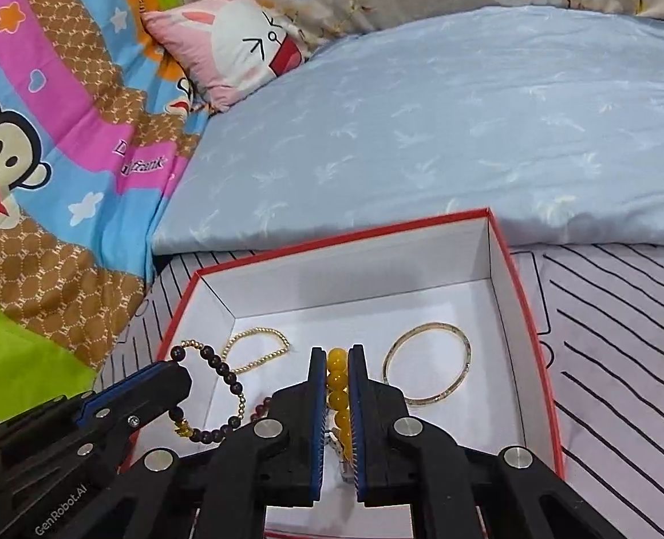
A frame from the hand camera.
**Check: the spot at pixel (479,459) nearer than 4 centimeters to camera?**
no

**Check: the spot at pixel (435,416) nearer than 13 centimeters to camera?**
no

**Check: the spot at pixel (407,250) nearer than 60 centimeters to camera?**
yes

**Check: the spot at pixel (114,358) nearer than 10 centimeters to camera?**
no

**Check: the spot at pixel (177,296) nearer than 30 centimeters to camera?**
no

